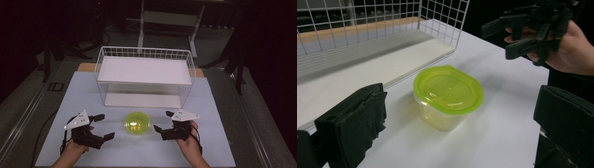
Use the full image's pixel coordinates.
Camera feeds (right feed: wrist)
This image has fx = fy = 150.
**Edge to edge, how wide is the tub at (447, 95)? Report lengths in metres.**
~0.102 m

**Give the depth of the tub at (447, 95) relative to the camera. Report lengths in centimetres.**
~22.5 cm

